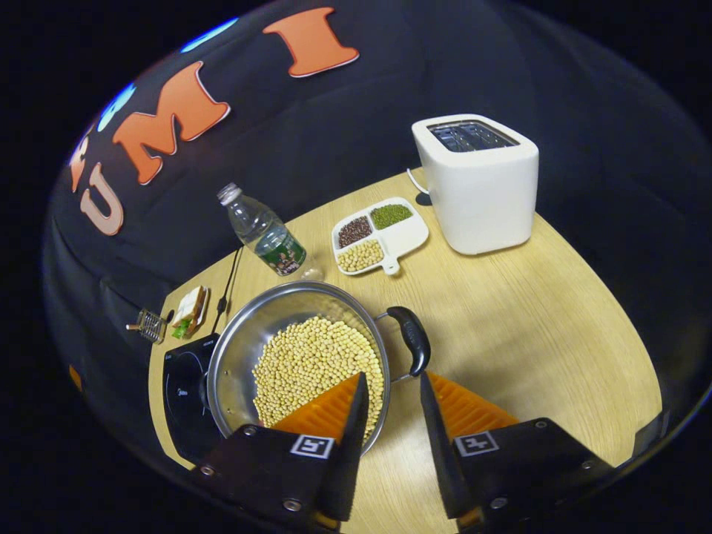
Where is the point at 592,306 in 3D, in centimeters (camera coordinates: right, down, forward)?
(26.2, 5.0, 16.3)

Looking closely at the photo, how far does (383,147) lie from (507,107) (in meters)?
0.35

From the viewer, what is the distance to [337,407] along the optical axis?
99mm

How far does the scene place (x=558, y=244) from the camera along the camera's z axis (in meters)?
0.23

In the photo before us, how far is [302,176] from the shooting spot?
56.4cm

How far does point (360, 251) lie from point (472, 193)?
0.19m

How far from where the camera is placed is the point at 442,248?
320mm

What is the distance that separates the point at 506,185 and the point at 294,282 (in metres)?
0.27

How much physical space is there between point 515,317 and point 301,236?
1.450 ft

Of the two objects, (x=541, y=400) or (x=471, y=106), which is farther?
(x=471, y=106)

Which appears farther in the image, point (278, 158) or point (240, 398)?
point (278, 158)

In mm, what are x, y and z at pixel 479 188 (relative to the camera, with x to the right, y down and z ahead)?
(120, -90, 201)

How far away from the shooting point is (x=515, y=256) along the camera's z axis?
0.26 m

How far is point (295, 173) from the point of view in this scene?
1.827ft

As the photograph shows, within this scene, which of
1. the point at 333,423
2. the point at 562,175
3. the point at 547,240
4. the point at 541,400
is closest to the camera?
the point at 333,423

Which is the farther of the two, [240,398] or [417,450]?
[240,398]

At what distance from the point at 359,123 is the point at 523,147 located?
434mm

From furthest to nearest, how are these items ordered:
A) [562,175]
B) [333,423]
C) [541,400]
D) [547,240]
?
[562,175], [547,240], [541,400], [333,423]

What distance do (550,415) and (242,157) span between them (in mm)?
760

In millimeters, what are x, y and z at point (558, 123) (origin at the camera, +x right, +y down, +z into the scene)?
(454, -401, 298)

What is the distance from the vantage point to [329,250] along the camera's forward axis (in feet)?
1.41

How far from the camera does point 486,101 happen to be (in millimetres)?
386

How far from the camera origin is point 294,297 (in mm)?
298
